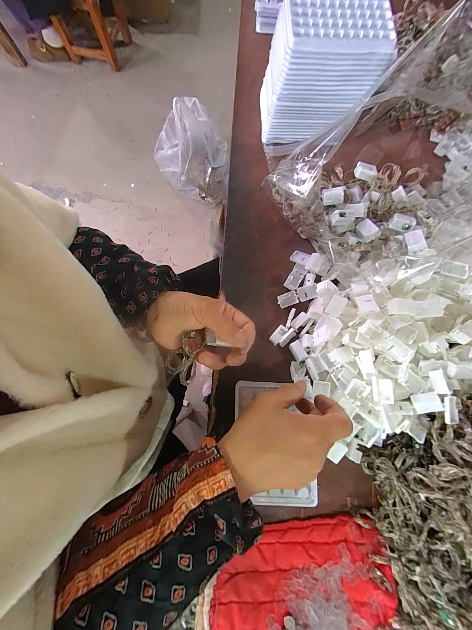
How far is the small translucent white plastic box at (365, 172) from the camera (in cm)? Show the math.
Endpoints: (353, 169), (376, 175)
True span: about 3.4 cm
Span in pixels = sqrt((376 - 353)^2 + (175 - 169)^2) = 24 px
Focal length: about 240 px
Distance from the camera = focal length * true span / span in pixels = 240 * 3.4 / 24 = 34.0 cm
